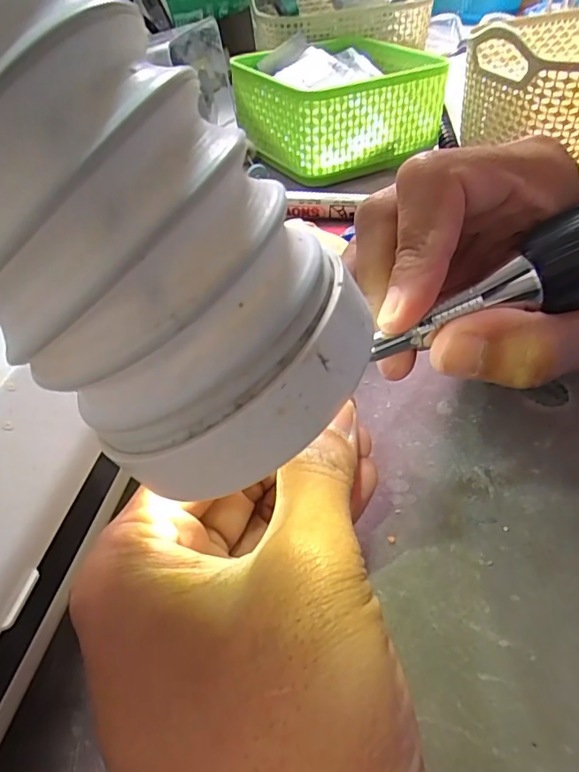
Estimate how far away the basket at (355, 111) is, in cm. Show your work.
Edge pixels: (236, 114), (447, 78)
Actual size ≈ 17.1 cm
Size in the image = √((447 - 236)² + (114 - 78)²) = 214 px
Focal length ≈ 520 px
Depth = focal length · actual size / size in the image = 520 · 17.1 / 214 = 41.6 cm
